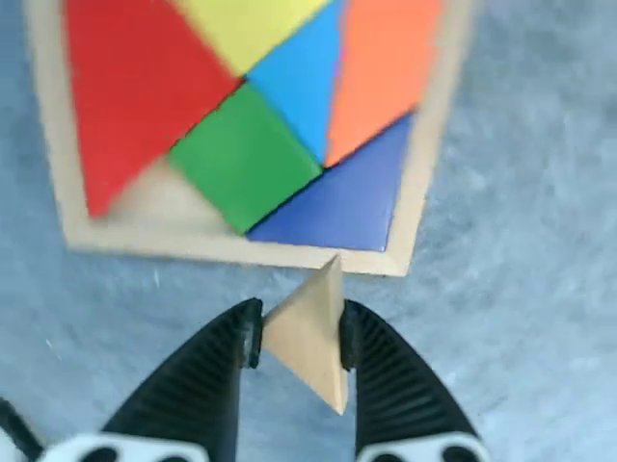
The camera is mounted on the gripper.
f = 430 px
(1) Determine whether point (281, 246) is positioned farther from the camera than the plain wooden triangle at (308, 355). Yes or no?
Solution: yes
(2) Determine whether point (279, 443) is positioned farther from the camera than the red triangle at (125, 87). Yes or no?
Solution: yes
